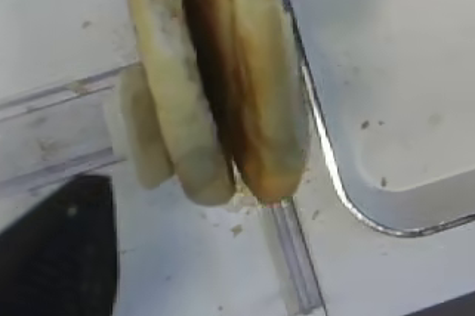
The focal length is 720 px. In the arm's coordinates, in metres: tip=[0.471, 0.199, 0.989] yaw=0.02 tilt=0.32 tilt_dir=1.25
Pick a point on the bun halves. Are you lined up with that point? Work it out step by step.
Bun halves: pixel (222, 76)
Spot straight below the gripper: (276, 142)
Error right in the picture ≈ -0.014 m
Error up in the picture ≈ 0.015 m
Picture right, in the arm's axes = (cos(yaw), sin(yaw)) = (cos(0.02), sin(0.02)) = (1.000, 0.020)
Picture up, in the arm's axes = (-sin(yaw), cos(yaw)) = (-0.020, 1.000)
Move = error right × picture right + error up × picture up = -0.014 × (1.000, 0.020) + 0.015 × (-0.020, 1.000) = (-0.014, 0.015) m
New position = tip + move = (0.471, 0.199) + (-0.014, 0.015) = (0.457, 0.214) m
Distance to move = √((-0.014)² + 0.015²) = 0.021 m
Lined up (within 0.02 m)? 0.021 ≥ 0.02, so no
